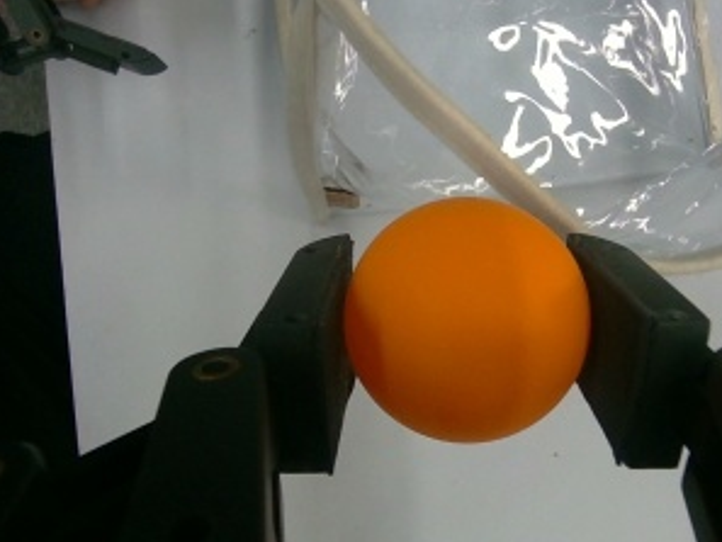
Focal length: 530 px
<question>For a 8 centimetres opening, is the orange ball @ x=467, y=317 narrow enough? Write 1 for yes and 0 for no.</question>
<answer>1</answer>
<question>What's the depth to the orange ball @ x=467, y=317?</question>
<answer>84 millimetres</answer>
